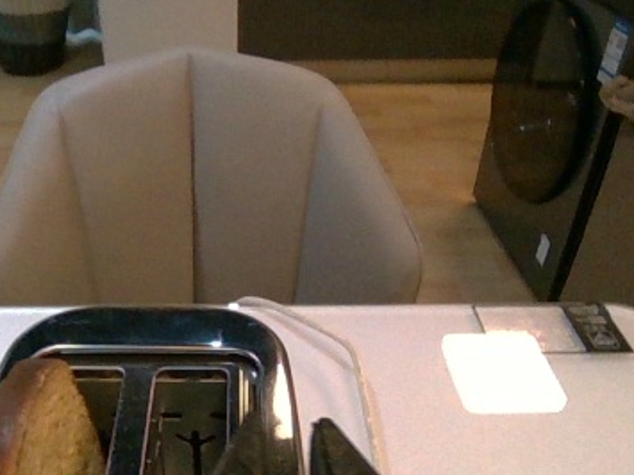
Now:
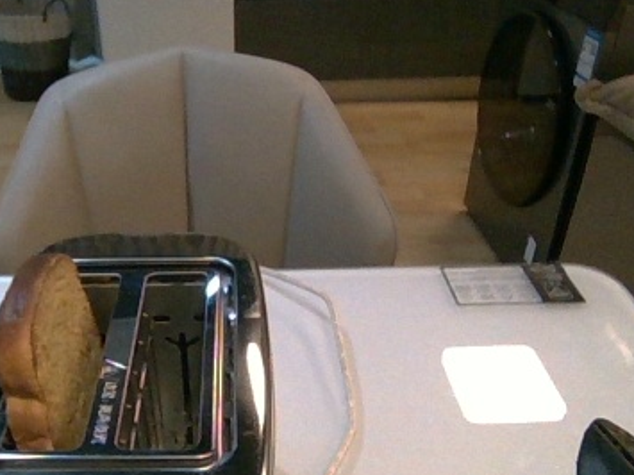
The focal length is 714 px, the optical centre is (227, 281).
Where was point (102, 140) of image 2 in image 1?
[101, 150]
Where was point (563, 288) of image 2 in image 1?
[608, 334]
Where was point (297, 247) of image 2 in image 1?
[311, 270]
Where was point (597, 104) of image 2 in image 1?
[624, 103]
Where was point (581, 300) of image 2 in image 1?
[628, 351]
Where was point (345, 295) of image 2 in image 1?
[369, 342]
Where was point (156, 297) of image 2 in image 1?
[166, 395]
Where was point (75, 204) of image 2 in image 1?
[71, 220]
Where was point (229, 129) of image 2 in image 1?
[240, 140]
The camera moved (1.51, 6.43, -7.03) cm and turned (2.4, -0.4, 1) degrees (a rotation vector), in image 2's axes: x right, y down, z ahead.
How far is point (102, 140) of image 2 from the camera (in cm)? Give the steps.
Match in image 1: (101, 150)
Lens distortion: small
Without the rotation = (101, 150) rotated by (-2.4, 0.4, -1) degrees = (105, 183)
Disparity in y = 183 − 140 = 43 px
Pixels from centre = 183 − 281 = -98 px
Depth = (focal length × move down − pixels from centre × move ahead) ÷ disparity = (714 × 6.43 − (-98) × (-7.03)) ÷ 43 = (4591.02 − 688.94) ÷ 43 = 3902.08 ÷ 43 = 90.7 cm
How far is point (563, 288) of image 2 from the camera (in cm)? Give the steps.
Match in image 1: (608, 334)
Lens distortion: small
Without the rotation = (608, 334) rotated by (-2.4, 0.4, -1) degrees = (617, 358)
Disparity in y = 358 − 288 = 70 px
Pixels from centre = 358 − 281 = 77 px
Depth = (focal length × move down − pixels from centre × move ahead) ÷ disparity = (714 × 6.43 − 77 × (-7.03)) ÷ 70 = (4591.02 − (-541.31)) ÷ 70 = 5132.33 ÷ 70 = 73.3 cm
